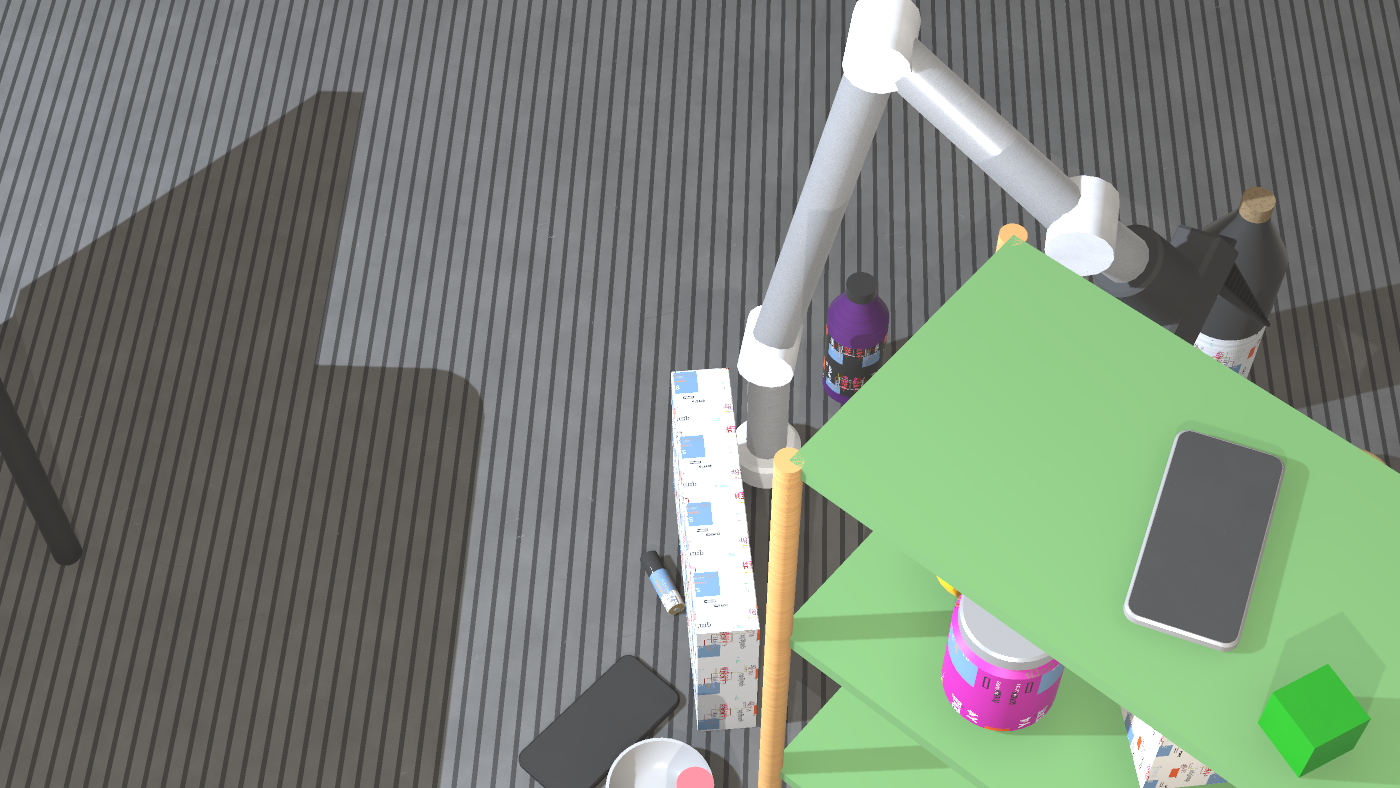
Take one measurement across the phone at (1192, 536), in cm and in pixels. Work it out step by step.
Physical size ≈ 6.8 cm
Edge pixels: (1149, 523), (1261, 557)
Apparent size = √((1261 - 1149)² + (557 - 523)²) = 117 px
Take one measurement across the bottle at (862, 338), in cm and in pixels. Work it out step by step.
Physical size ≈ 5.9 cm
Edge pixels: (826, 335), (886, 341)
Apparent size = √((886 - 826)² + (341 - 335)²) = 60 px
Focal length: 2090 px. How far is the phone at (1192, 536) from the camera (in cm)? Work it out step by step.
Depth = focal length · physical size / apparent size = 2090 · 6.8 / 117 = 121.5 cm
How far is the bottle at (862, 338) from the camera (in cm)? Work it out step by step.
Depth = focal length · physical size / apparent size = 2090 · 5.9 / 60 = 205.5 cm
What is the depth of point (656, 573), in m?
2.008
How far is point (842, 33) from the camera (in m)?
2.444
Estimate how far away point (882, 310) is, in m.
2.051
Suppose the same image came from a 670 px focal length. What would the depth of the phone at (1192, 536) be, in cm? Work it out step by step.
Depth = focal length · physical size / apparent size = 670 · 6.8 / 117 = 38.9 cm
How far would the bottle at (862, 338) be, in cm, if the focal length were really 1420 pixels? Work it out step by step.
Depth = focal length · physical size / apparent size = 1420 · 5.9 / 60 = 139.6 cm
